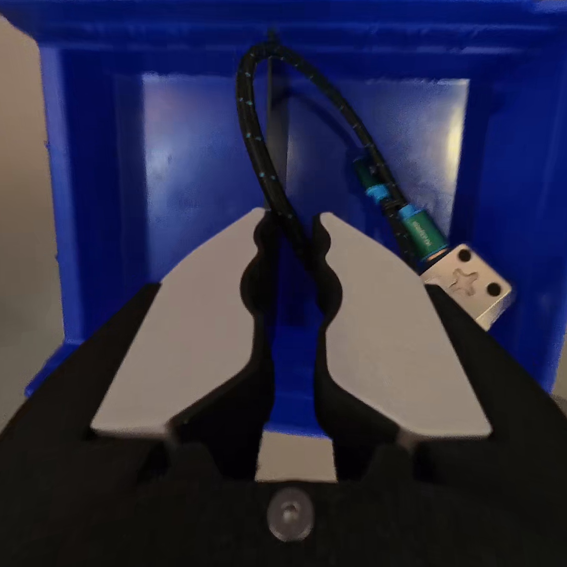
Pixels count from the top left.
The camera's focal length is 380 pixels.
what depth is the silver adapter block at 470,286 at 185 millimetres.
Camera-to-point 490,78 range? 210 millimetres.
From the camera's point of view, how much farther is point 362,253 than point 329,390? 31 millimetres.
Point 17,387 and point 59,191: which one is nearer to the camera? Point 59,191.
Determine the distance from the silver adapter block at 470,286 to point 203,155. 196 millimetres.
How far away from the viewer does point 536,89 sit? 176 millimetres.
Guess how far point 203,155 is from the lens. 271 millimetres.
